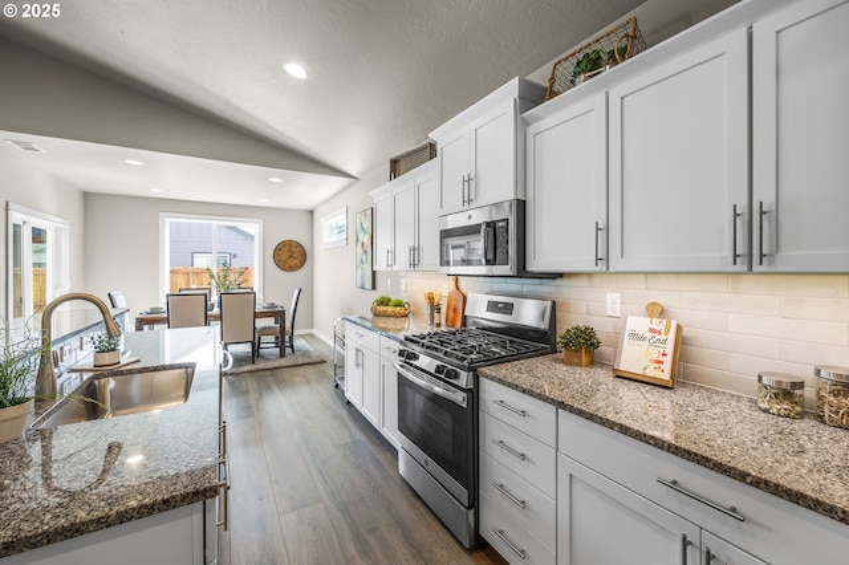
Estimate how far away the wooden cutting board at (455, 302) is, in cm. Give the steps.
Edges: (458, 276), (453, 328)
Physical span ~ 40.3 cm
Apparent span = sqrt((458 - 453)**2 + (328 - 276)**2) = 52 px
Focal length ~ 370 px
Distance = focal length * physical span / apparent span = 370 * 40.3 / 52 = 286.7 cm
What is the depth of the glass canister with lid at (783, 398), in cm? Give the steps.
Edges: (757, 395), (804, 395)
Physical span ~ 15.2 cm
Apparent span = 804 - 757 = 47 px
Distance = focal length * physical span / apparent span = 370 * 15.2 / 47 = 119.7 cm
